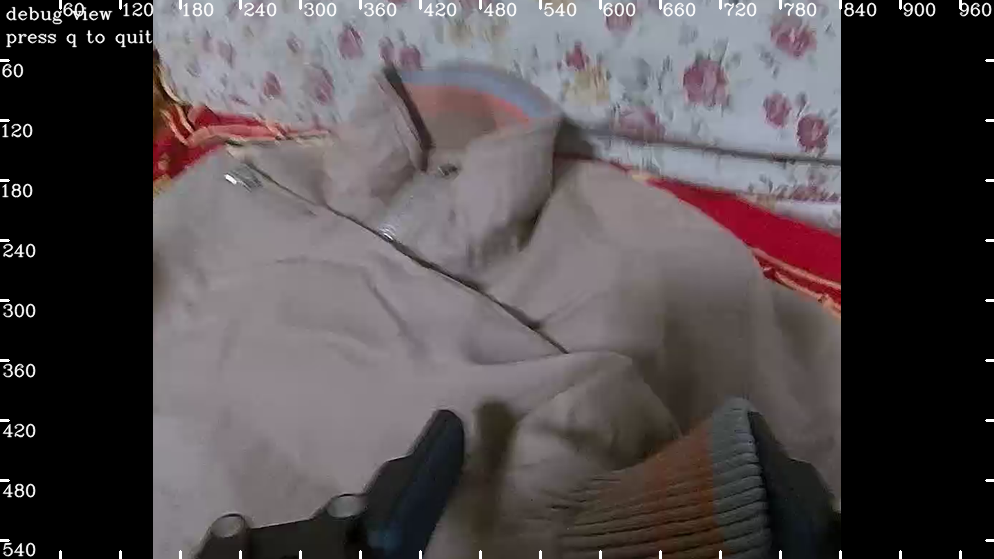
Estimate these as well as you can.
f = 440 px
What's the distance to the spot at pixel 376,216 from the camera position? About 241 mm.
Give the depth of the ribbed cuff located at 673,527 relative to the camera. About 83 mm.
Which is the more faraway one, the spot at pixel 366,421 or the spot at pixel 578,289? The spot at pixel 578,289.
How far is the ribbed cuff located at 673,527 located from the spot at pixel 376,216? About 211 mm.
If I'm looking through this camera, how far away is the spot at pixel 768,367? About 138 mm.
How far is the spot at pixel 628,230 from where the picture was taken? About 197 mm.
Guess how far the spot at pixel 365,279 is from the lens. About 211 mm.
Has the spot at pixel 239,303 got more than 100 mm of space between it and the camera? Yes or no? Yes.
